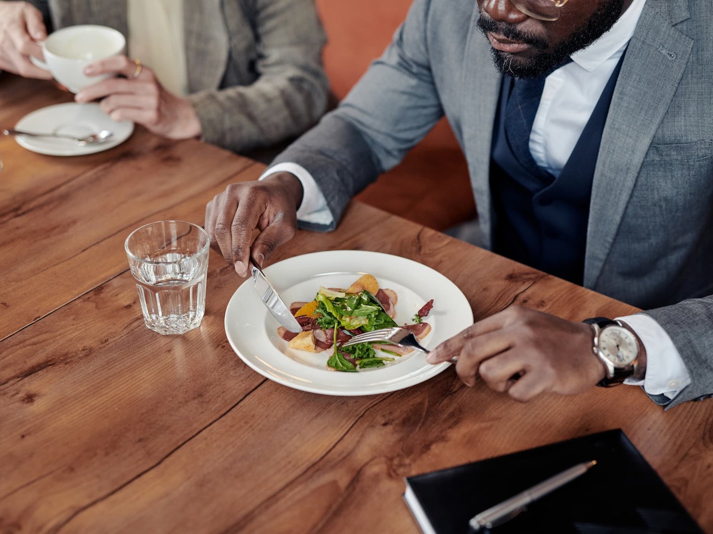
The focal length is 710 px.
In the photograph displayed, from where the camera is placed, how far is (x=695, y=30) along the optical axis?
1248 mm

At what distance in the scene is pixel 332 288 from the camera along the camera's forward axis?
1.15m

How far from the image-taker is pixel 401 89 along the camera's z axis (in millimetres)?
1644

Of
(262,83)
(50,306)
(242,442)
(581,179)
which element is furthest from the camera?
(262,83)

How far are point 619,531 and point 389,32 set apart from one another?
85.3 inches

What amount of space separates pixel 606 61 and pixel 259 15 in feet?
3.81

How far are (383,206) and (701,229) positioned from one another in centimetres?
95

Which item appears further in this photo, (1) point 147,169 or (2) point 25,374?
(1) point 147,169

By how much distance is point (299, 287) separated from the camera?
1.15 m

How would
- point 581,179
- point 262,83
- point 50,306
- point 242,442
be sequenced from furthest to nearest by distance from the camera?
1. point 262,83
2. point 581,179
3. point 50,306
4. point 242,442

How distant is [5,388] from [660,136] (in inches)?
46.1

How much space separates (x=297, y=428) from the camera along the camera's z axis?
90 cm

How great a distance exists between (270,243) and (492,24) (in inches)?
21.1

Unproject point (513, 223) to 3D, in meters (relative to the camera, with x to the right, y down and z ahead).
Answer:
(0.38, -0.11, 1.72)

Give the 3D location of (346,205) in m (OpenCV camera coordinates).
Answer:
(-0.02, -0.12, 1.41)

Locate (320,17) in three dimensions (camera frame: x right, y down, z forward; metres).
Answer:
(-0.14, -0.94, 2.66)

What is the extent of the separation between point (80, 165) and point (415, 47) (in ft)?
2.57

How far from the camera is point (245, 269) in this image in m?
1.14

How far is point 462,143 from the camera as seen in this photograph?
5.62 feet

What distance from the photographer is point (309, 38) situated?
2.18 m

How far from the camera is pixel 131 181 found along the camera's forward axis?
1.47 m

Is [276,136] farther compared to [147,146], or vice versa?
[276,136]
